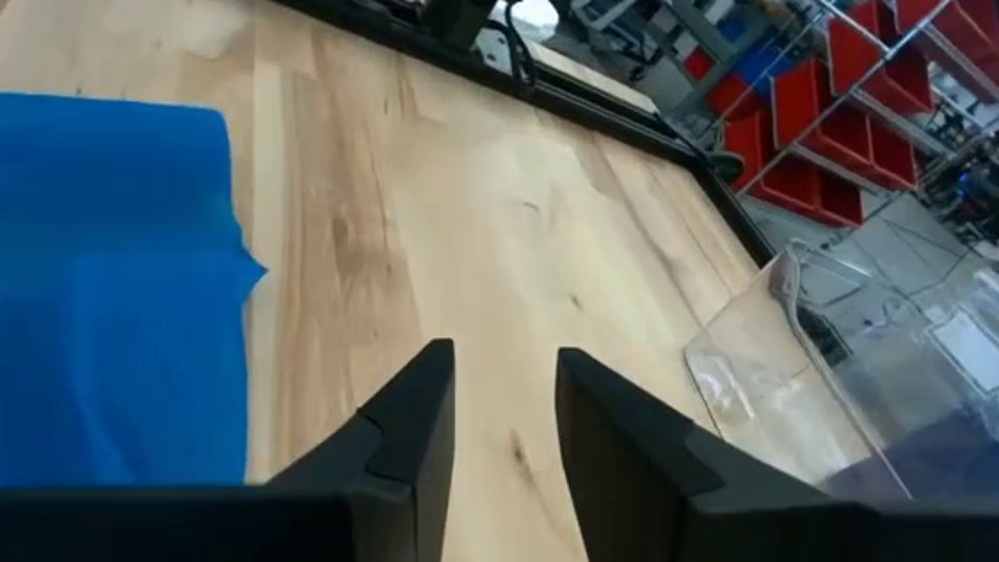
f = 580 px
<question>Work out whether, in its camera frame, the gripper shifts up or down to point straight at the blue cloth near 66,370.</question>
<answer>down</answer>
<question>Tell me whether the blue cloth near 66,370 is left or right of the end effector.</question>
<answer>left</answer>
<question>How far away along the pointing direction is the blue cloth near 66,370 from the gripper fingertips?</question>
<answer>3.1 in</answer>
